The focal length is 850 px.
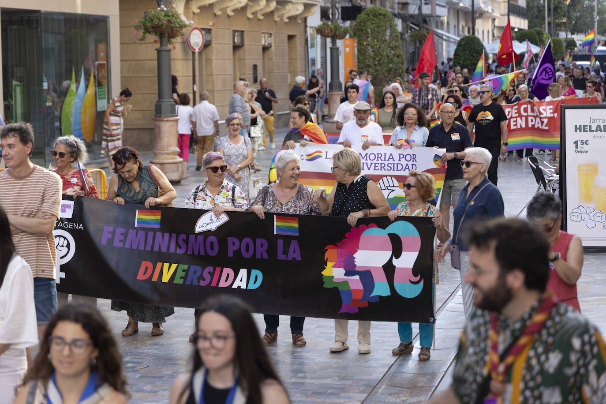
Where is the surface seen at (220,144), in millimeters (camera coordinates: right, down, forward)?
(-1020, -708, 10492)

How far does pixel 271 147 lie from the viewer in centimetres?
2408

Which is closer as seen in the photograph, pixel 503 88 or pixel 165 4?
pixel 165 4

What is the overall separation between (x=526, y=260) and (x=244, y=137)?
8.15 m

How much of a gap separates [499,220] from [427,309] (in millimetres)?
3453

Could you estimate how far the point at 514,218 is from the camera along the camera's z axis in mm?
3010

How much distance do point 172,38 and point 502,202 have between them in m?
12.0

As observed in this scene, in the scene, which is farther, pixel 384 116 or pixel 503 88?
pixel 503 88

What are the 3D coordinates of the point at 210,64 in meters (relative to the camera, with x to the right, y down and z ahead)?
(-2.79, -4.16, 25.53)

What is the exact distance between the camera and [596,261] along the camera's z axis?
10.1m

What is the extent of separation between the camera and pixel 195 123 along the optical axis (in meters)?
19.9

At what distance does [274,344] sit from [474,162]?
2.25m

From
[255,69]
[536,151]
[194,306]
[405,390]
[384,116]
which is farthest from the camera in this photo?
[255,69]

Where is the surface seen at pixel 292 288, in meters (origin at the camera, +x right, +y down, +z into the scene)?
(-0.08, 0.67, 6.62)

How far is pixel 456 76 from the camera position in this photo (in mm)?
23312

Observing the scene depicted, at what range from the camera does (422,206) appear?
21.7 ft

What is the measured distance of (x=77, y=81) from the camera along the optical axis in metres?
18.0

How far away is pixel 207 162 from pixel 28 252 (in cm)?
206

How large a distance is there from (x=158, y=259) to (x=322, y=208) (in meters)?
1.40

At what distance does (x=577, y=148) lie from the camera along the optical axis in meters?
10.4

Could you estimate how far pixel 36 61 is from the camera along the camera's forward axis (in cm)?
1666

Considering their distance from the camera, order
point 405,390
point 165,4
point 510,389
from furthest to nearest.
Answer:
point 165,4, point 405,390, point 510,389

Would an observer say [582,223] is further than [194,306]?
Yes
